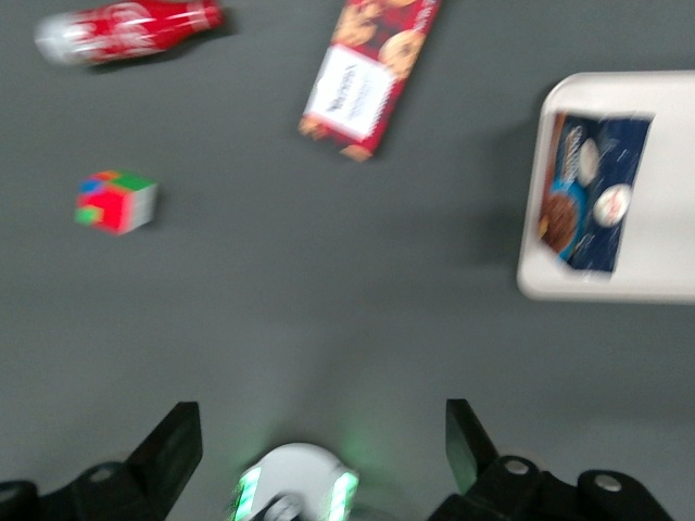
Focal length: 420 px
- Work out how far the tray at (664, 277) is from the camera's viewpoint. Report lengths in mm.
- 495 millimetres
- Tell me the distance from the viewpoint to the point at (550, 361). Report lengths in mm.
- 564 millimetres
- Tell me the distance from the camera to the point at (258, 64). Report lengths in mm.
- 441 millimetres
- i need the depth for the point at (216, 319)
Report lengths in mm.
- 565 millimetres
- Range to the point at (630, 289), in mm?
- 503 millimetres
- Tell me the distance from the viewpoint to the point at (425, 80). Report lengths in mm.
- 437 millimetres
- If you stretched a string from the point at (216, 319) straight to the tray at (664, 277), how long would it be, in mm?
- 558 millimetres
